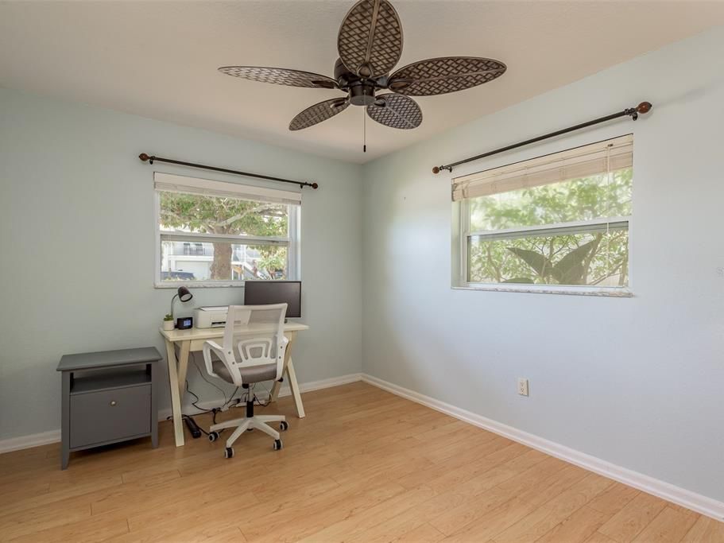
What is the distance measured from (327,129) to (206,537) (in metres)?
2.84

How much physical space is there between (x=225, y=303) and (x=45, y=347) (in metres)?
1.26

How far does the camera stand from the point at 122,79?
2.43 m

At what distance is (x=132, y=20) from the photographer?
1860 millimetres

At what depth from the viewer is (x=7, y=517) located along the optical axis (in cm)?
186

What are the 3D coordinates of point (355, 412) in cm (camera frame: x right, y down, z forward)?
(-6, 120, 334)

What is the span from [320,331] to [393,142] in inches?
78.1

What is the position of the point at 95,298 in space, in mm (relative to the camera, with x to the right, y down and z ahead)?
(-1961, 198, 2843)

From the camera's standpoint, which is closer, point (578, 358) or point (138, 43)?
point (138, 43)

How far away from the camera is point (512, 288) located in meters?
2.88

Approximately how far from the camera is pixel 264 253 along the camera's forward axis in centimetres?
372

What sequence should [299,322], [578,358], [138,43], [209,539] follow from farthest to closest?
[299,322], [578,358], [138,43], [209,539]

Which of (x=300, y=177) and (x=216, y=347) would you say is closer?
(x=216, y=347)

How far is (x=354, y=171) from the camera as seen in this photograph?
4.28 meters

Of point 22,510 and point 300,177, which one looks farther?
point 300,177

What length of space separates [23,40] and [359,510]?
9.82 feet

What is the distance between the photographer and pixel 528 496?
2.10 metres

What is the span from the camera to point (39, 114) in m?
2.64

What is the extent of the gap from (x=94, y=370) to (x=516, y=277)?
10.1ft

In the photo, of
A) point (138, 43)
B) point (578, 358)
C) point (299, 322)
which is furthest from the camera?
point (299, 322)

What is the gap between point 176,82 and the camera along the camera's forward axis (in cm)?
245

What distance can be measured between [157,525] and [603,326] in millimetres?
2603

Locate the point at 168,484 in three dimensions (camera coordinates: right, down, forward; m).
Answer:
(-1.09, 1.20, 2.18)
